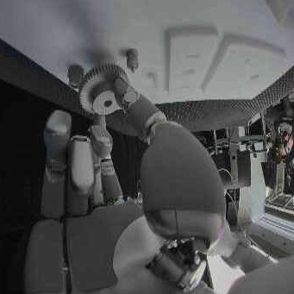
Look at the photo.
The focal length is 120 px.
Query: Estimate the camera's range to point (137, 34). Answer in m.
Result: approx. 0.093 meters
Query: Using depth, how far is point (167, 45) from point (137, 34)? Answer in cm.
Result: approx. 3.5 centimeters
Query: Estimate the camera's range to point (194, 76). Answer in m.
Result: approx. 0.153 meters
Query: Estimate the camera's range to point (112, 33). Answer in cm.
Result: approx. 8.7 centimeters
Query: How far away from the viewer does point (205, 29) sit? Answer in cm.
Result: approx. 8.4 centimeters
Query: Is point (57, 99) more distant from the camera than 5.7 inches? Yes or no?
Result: yes
